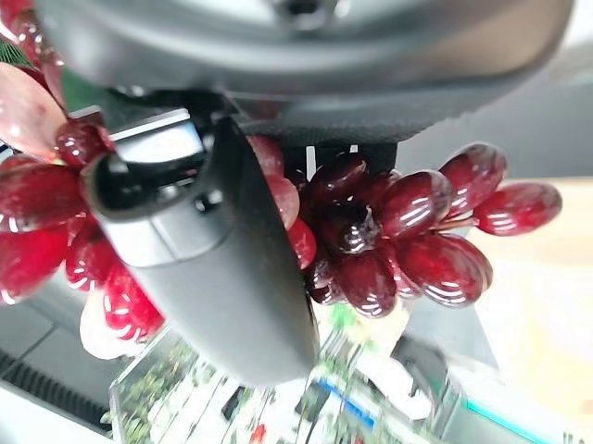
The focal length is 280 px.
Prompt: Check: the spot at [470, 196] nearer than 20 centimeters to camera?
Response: Yes.

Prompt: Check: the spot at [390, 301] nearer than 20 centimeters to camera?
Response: Yes.

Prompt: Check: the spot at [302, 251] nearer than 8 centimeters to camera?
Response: No.

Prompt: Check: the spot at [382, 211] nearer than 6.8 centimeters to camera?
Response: No.

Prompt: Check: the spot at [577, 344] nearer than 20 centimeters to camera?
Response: No.

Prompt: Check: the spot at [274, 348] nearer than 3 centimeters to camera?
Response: No.

